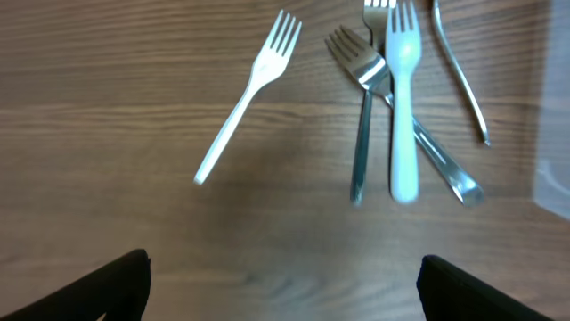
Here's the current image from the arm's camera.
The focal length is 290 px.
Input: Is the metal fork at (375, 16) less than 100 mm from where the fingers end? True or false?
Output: false
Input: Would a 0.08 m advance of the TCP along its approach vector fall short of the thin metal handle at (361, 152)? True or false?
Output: true
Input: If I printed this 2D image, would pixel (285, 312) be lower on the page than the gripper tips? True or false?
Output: True.
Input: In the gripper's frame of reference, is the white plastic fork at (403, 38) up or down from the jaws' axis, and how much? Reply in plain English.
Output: In the end effector's frame, the vertical correction needed to align with the white plastic fork at (403, 38) is 2.3 in up.
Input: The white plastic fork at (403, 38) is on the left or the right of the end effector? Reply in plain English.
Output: Relative to my fingers, the white plastic fork at (403, 38) is on my right.
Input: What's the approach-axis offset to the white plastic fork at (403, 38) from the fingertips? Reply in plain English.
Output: In the pointing direction, the distance still to close between the jaws and the white plastic fork at (403, 38) is 6.5 in.
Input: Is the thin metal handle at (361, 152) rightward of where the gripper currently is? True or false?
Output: true
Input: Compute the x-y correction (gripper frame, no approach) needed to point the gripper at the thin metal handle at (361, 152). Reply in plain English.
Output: To line the gripper up with the thin metal handle at (361, 152) in its own frame, it should move 2.6 in right and 1.3 in down.
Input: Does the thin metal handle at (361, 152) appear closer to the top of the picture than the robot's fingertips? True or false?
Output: True.
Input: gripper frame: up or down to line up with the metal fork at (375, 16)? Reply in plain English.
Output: To aim directly at the metal fork at (375, 16), the end effector must shift, in its own frame, up.
